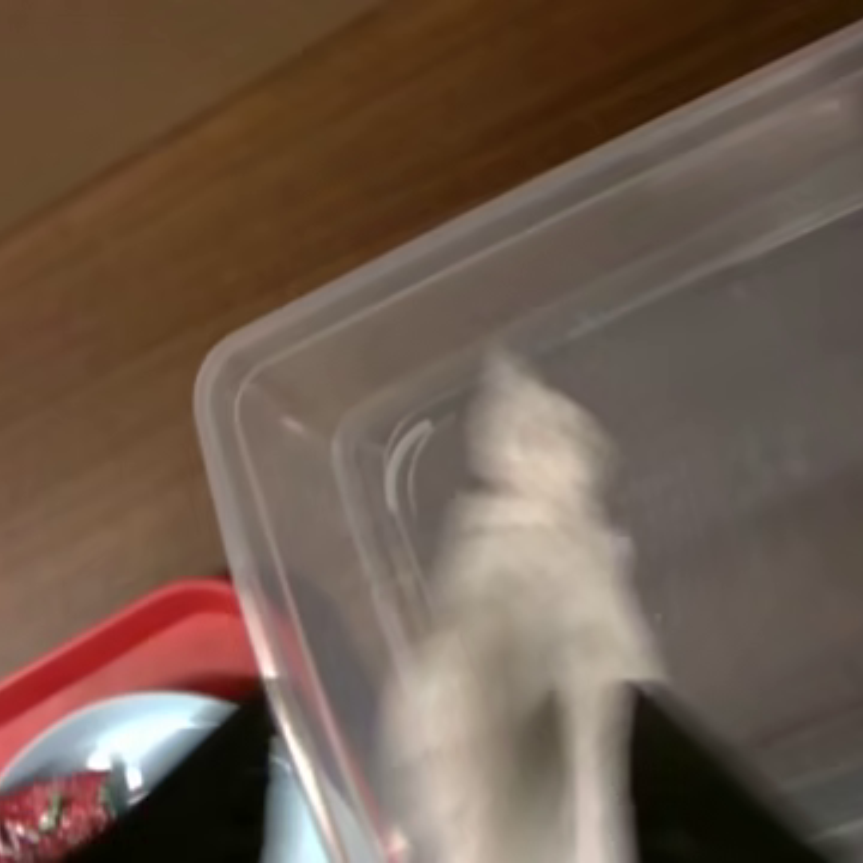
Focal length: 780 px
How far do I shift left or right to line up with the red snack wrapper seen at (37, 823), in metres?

My estimate is 0.164 m to the left.

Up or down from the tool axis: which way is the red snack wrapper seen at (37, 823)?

Move the gripper down.

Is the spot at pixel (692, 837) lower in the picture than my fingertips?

Yes.

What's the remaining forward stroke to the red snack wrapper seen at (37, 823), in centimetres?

About 14.0 cm, forward only.

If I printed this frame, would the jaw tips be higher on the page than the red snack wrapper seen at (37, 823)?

Yes.

